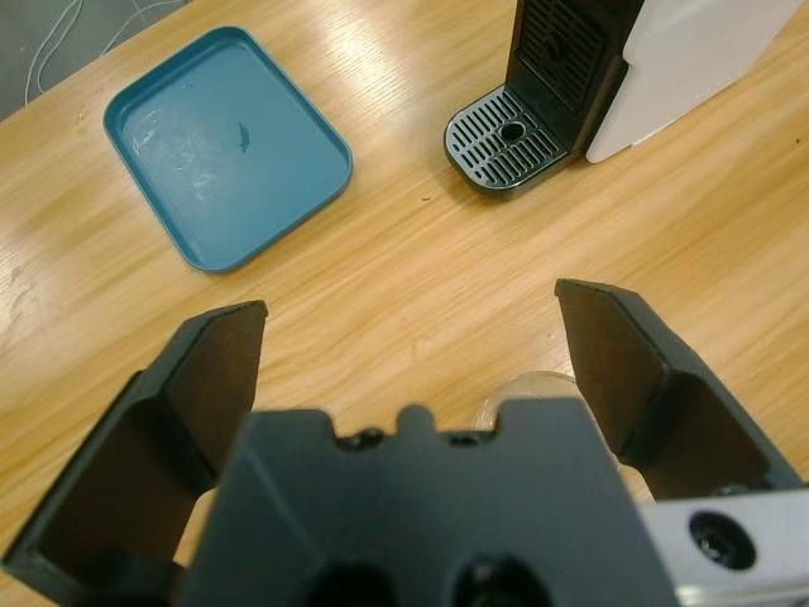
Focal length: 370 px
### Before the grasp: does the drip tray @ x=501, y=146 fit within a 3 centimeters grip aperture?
no

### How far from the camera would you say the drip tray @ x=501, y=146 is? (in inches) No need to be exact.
around 12 inches

